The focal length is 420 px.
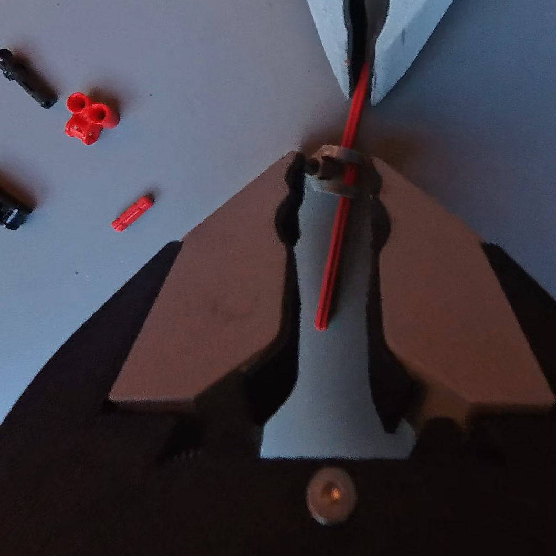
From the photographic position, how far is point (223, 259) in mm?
93

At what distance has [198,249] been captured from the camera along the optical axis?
0.096 meters

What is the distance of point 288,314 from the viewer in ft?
0.264

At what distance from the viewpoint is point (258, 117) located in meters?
0.150

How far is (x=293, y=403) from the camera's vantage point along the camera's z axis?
16.3 centimetres

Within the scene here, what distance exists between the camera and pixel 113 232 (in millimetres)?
162

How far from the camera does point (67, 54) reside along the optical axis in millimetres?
155

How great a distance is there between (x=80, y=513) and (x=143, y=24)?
0.154 m

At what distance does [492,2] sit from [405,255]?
118 millimetres

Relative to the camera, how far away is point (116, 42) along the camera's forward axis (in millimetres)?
152

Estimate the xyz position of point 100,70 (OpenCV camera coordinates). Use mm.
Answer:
(-64, -78, 154)

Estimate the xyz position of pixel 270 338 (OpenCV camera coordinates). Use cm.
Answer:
(-0.1, 0.9, 7.7)

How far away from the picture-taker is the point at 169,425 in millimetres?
68

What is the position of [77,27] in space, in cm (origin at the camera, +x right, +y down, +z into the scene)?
(-7.3, -9.3, 15.3)
